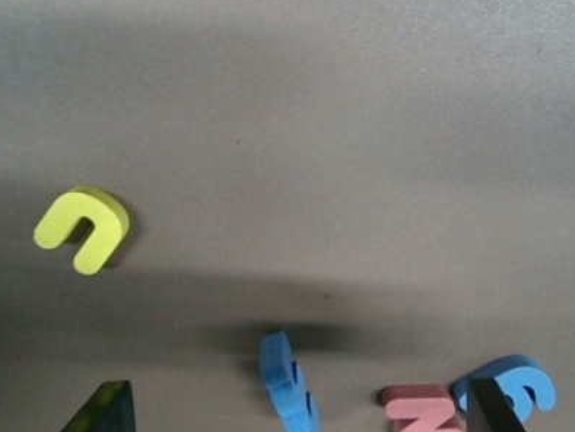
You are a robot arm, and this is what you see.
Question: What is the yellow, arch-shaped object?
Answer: It appears to be a toy letter, resembling a lower-case "n".

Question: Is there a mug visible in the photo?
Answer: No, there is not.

Question: Give the 3D distance separating the spot at 330,260 and the pink letter @ 426,428.
Answer: 7.3 cm.

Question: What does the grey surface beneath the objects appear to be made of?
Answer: The surface appears to be made of smooth metal or a similar painted material.

